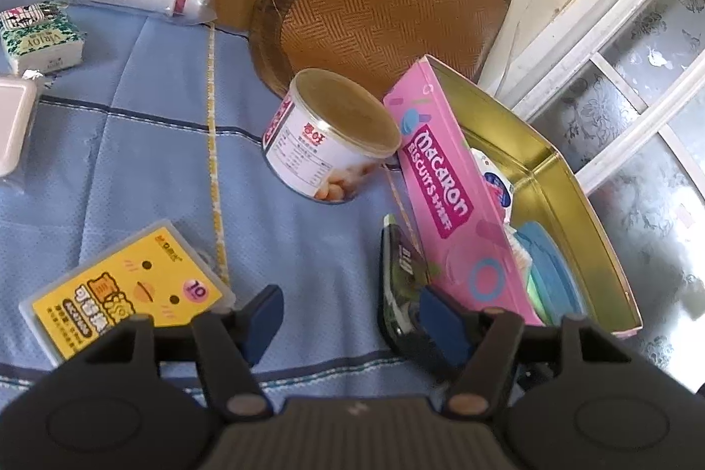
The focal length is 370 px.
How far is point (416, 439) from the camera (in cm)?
4.9
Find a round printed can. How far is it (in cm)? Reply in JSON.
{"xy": [329, 133], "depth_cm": 21.0}
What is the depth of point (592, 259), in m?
0.421
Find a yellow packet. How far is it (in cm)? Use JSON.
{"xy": [153, 273], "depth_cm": 14.2}
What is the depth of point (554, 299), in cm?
29.9
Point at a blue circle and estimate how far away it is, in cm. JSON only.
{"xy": [491, 262], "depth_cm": 21.6}
